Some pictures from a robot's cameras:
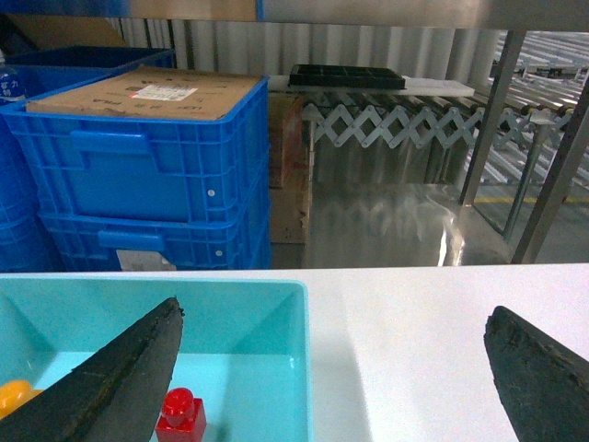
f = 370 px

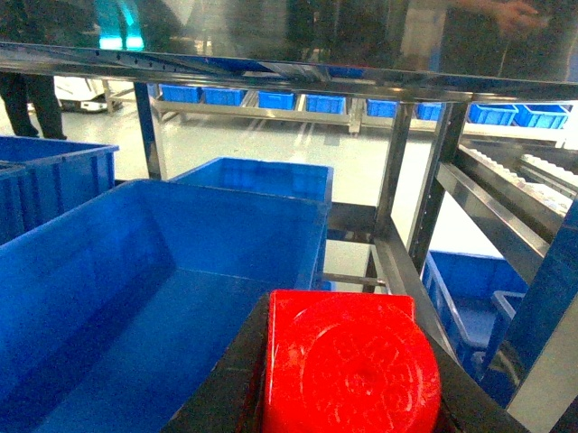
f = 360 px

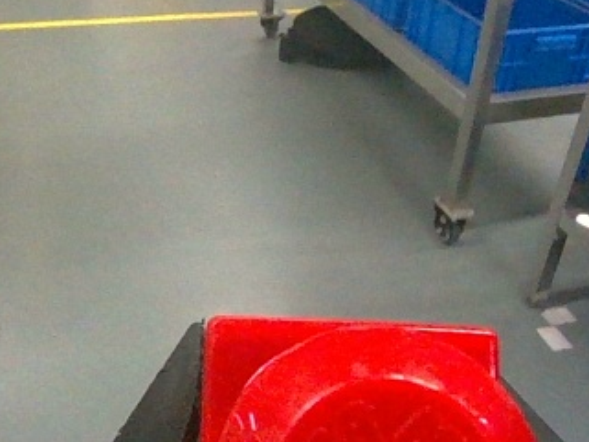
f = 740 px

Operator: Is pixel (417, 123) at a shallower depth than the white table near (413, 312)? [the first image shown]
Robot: no
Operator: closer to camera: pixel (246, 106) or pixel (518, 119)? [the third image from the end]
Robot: pixel (246, 106)
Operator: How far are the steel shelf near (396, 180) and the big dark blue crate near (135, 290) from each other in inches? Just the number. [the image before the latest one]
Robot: 27
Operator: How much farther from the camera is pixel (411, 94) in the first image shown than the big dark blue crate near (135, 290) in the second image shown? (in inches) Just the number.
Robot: 36
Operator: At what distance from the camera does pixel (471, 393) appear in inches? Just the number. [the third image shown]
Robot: 3
